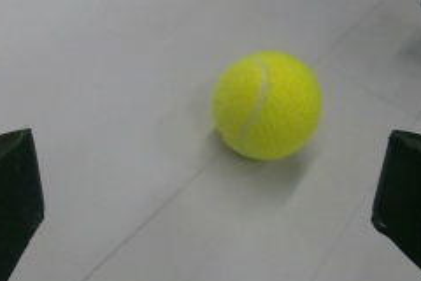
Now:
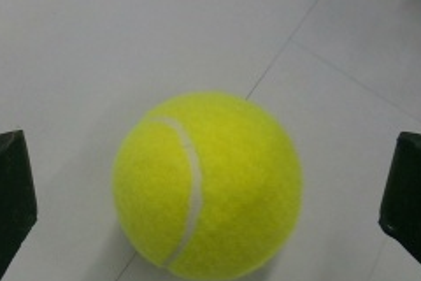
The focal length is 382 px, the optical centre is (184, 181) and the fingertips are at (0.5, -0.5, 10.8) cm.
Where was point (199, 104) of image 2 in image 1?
[268, 55]
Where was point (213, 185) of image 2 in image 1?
[275, 88]
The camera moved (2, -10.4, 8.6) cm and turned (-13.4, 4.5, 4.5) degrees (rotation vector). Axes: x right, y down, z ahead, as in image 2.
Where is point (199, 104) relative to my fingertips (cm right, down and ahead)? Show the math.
In image 1: (268, 55)
Lens distortion: small
Corrected for the turn = (268, 55) rotated by (13.4, -4.5, -4.5) degrees = (230, -58)
Parallax in y = -58 - 104 = -162 px
Pixels from centre = -58 - 181 = -239 px
Depth = (focal length * move down - pixels from centre * move ahead) / parallax = (382 * (-10.4) - (-239) * 8.6) / (-162) = (-3972.8 - (-2055.4)) / (-162) = -1917.4 / (-162) = 11.8 cm
Right of the camera = (x - centre x) * depth / focal length = (199 - 184) * 11.8 / 382 = 0.5 cm
Down from the camera = (y - centre y) * depth / focal length = (104 - 181) * 11.8 / 382 = -2.4 cm
Offset = (right, down, depth) - fingertips = (0.5, -2.4, 11.8) - (0.5, -0.5, 10.8) = (0.0, -1.9, 1.0) cm
Between the fingers? no
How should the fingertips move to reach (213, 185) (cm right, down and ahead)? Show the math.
In image 1: (275, 88)
Lens distortion: small
Corrected for the turn = (275, 88) rotated by (13.4, -4.5, -4.5) degrees = (239, -18)
Parallax in y = -18 - 185 = -203 px
Pixels from centre = -18 - 181 = -199 px
Depth = (focal length * move down - pixels from centre * move ahead) / parallax = (382 * (-10.4) - (-199) * 8.6) / (-203) = (-3972.8 - (-1711.4)) / (-203) = -2261.4 / (-203) = 11.1 cm
Right of the camera = (x - centre x) * depth / focal length = (213 - 184) * 11.1 / 382 = 0.8 cm
Down from the camera = (y - centre y) * depth / focal length = (185 - 181) * 11.1 / 382 = 0.1 cm
Offset = (right, down, depth) - fingertips = (0.8, 0.1, 11.1) - (0.5, -0.5, 10.8) = (0.3, 0.6, 0.3) cm
Between the fingers? yes
